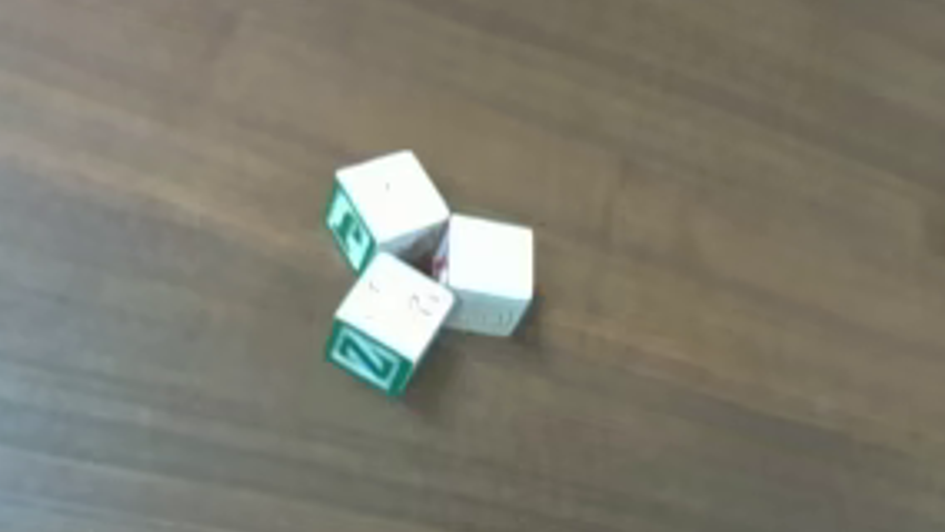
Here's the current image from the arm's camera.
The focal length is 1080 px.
For the lettered cube at 487,247, the width is 0.032m.
